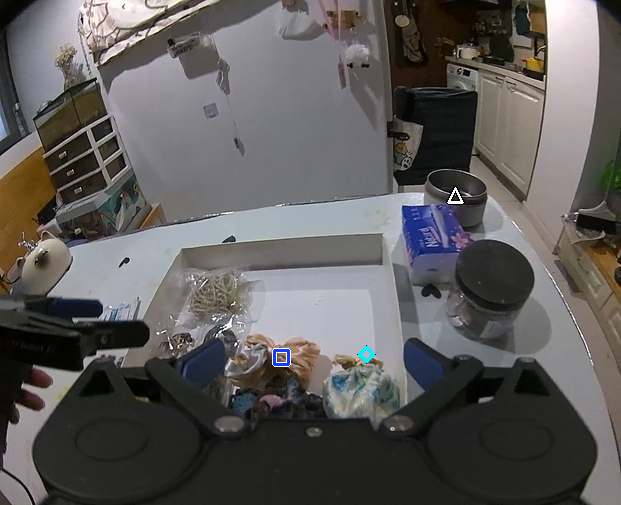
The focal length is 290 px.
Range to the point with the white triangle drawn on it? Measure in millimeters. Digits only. 400
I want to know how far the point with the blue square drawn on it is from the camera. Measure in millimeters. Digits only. 292
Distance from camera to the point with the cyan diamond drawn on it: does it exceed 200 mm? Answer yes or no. Yes
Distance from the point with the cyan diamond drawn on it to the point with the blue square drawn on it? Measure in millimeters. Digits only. 95
